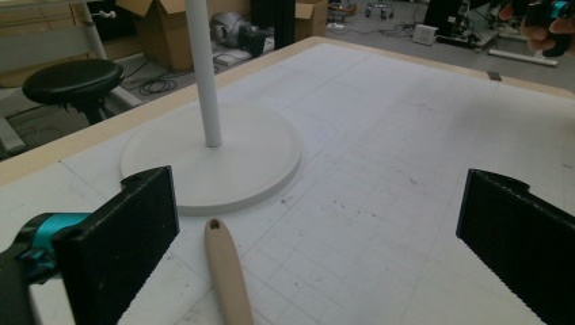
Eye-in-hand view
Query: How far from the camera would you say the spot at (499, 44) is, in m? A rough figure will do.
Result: 2.70 m
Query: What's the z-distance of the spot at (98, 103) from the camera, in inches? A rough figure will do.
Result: 42 in
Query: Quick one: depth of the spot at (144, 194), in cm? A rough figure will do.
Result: 7 cm
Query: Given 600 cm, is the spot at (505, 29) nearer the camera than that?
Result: yes
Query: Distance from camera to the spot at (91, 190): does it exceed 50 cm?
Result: no
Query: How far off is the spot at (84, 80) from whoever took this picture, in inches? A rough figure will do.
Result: 40 in
